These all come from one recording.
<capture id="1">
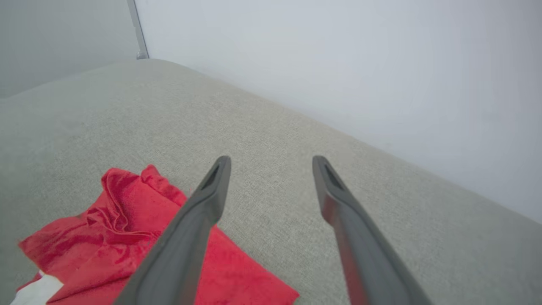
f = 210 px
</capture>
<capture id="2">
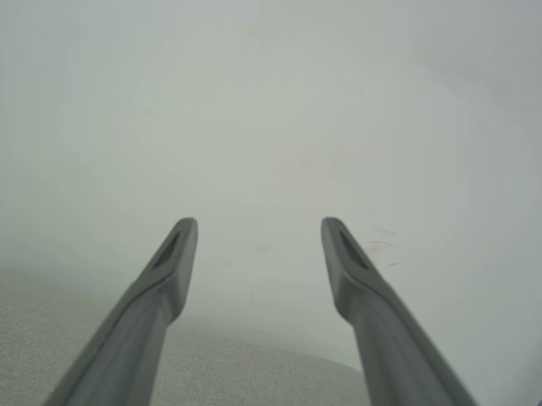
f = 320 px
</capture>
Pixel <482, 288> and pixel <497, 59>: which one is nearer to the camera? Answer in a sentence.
Between pixel <482, 288> and pixel <497, 59>, the one that comes first in depth is pixel <497, 59>.

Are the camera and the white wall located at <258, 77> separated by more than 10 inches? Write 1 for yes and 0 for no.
1

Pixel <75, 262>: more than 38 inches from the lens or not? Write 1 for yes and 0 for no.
0

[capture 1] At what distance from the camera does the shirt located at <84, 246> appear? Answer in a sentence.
The estimated depth of the shirt located at <84, 246> from the camera is 7.8 inches.

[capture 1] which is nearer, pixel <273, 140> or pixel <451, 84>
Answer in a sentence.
Of pixel <273, 140> and pixel <451, 84>, the camera is closer to pixel <273, 140>.

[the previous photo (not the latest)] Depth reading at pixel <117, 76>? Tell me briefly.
The z-distance from the camera to pixel <117, 76> is 20.0 inches.

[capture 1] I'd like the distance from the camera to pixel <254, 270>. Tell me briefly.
Pixel <254, 270> appears at a camera distance of 7.6 inches.

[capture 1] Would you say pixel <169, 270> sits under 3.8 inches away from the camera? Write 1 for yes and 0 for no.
1

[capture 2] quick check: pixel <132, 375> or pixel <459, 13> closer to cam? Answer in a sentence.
When pixel <132, 375> and pixel <459, 13> are compared by distance to the camera, the closer is pixel <132, 375>.

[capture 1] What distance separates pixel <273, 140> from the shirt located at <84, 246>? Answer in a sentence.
The straight-line distance between pixel <273, 140> and the shirt located at <84, 246> is 10.7 inches.

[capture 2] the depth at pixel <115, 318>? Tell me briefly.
The camera's distance to pixel <115, 318> comes out to 2.7 inches.

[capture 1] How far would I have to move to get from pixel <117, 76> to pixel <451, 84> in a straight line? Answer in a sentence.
The direct distance between pixel <117, 76> and pixel <451, 84> works out to 30.2 inches.

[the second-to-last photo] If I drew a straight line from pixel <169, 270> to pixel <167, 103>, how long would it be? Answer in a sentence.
A string stretched from pixel <169, 270> to pixel <167, 103> would measure 16.8 inches.

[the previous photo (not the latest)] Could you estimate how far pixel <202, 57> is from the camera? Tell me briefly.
Pixel <202, 57> appears at a camera distance of 31.8 inches.

